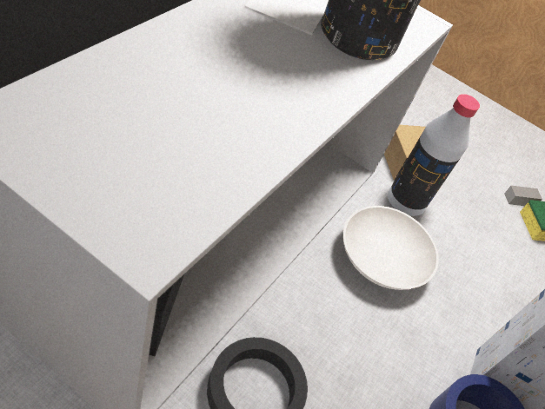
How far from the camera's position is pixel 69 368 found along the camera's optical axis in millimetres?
537

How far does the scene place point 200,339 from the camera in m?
0.626

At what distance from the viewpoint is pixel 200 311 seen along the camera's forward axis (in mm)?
648

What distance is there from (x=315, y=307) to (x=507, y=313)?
0.270 m

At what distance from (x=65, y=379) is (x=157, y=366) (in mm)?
90

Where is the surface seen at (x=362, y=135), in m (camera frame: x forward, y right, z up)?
(0.835, 0.132, 0.102)

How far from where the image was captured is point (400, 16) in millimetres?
542

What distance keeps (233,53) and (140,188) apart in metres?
0.193

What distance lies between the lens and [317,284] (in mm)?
718

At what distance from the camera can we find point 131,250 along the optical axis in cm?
37.3

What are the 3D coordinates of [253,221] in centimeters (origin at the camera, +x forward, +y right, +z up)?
(74.8, -2.5, -2.3)

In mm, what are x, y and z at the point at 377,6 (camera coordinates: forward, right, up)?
(530, 99, 187)

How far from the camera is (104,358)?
461 mm

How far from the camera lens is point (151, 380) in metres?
0.585

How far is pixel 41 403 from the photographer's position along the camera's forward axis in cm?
55.5
